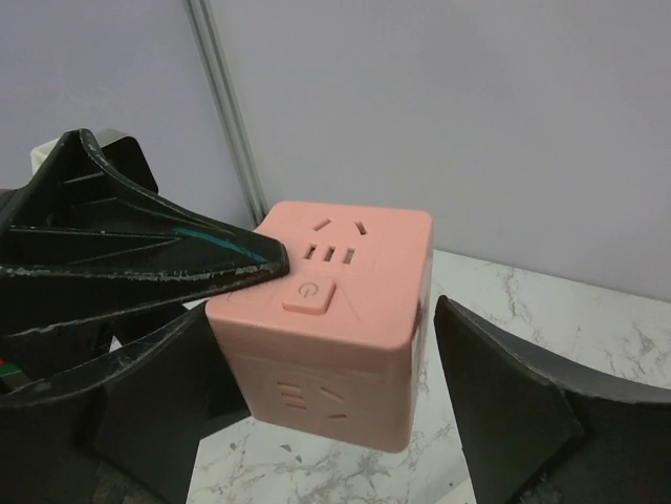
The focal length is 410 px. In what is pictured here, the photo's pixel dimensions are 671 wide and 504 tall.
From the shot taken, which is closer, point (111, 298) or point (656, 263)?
point (111, 298)

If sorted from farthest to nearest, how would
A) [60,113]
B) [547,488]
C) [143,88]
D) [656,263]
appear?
[143,88] > [60,113] > [656,263] > [547,488]

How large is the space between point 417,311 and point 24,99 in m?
0.61

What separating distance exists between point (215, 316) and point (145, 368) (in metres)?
0.03

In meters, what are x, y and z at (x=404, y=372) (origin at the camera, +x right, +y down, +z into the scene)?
(0.018, 0.031, 0.107)

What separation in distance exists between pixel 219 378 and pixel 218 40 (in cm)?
67.9

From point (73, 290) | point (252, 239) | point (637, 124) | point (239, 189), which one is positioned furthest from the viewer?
point (239, 189)

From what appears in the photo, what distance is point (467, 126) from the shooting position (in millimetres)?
541

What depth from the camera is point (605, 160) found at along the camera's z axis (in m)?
0.47

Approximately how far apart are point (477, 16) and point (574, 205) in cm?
26.1

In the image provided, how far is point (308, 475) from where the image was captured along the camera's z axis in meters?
0.42

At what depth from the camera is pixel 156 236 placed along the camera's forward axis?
5.03 inches

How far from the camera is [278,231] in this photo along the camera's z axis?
13.8 centimetres

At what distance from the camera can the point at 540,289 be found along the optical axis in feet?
1.90

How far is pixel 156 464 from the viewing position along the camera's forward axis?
97mm

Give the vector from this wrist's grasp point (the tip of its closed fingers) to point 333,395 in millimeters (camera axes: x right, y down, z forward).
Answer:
(2, 21, -28)

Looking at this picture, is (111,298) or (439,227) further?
(439,227)

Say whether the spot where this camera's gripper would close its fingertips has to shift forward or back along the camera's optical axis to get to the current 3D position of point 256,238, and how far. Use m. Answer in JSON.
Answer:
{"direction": "back", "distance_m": 0.023}

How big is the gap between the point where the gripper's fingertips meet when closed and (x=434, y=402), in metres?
0.36

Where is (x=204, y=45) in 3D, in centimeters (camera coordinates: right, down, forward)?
(-21.6, -34.7, 68.2)

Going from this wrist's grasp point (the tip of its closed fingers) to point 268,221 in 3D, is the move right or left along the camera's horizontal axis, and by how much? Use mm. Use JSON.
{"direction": "left", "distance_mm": 21}

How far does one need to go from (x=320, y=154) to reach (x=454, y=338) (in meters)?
0.62

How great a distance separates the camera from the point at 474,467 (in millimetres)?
113

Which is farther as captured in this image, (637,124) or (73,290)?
(637,124)

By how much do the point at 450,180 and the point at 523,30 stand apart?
0.21 metres

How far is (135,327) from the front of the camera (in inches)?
7.22

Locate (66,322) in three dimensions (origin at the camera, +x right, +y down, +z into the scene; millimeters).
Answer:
(-73, 19, 111)
